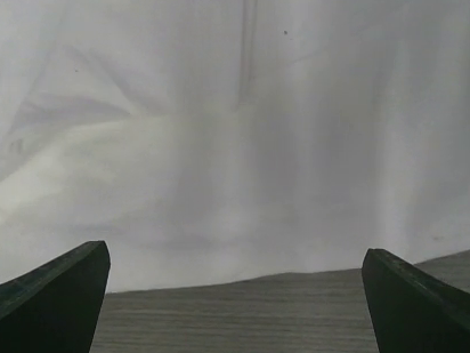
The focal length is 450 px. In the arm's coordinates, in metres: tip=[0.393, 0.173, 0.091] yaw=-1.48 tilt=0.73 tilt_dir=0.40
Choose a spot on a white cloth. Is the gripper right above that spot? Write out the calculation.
White cloth: pixel (228, 104)
Spot straight below the gripper: (272, 215)
Gap right in the image ~ -0.021 m
Gap up in the image ~ 0.052 m
Image right, in the arm's axes = (cos(yaw), sin(yaw)) = (cos(-1.48), sin(-1.48)) = (0.091, -0.996)
Image up, in the arm's axes = (-sin(yaw), cos(yaw)) = (0.996, 0.091)
Move = gap right * image right + gap up * image up = -0.021 * (0.091, -0.996) + 0.052 * (0.996, 0.091) = (0.050, 0.026) m
Target = tip + move = (0.393, 0.173) + (0.050, 0.026) = (0.443, 0.199) m
Distance to move = sqrt(0.050**2 + 0.026**2) = 0.056 m
Lined up (within 0.02 m)? 0.056 >= 0.02, so no
